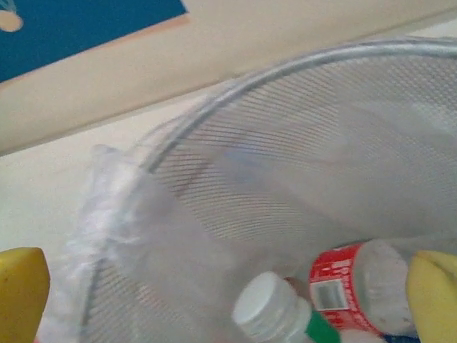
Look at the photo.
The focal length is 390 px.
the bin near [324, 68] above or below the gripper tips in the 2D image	Above.
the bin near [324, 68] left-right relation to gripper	Right.
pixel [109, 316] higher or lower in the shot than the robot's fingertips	Lower.
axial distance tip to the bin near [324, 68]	13.9 cm.
